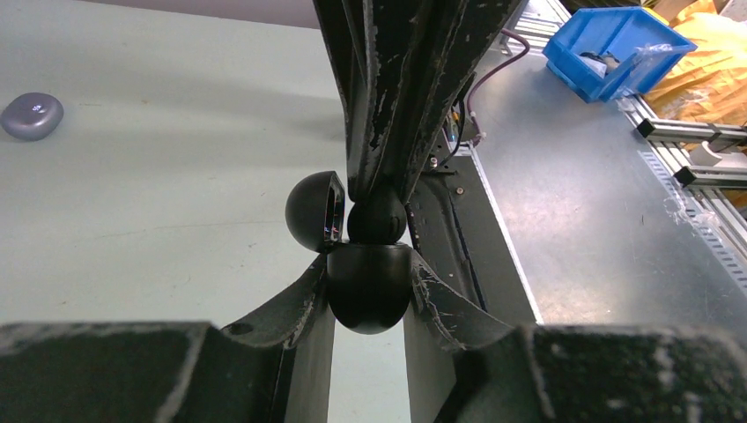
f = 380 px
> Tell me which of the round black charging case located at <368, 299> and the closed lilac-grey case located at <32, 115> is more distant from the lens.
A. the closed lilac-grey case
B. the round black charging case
A.
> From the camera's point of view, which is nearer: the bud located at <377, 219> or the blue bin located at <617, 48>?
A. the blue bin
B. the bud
B.
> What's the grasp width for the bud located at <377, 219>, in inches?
0.7 inches
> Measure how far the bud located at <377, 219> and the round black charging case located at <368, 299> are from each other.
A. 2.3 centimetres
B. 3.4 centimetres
A.
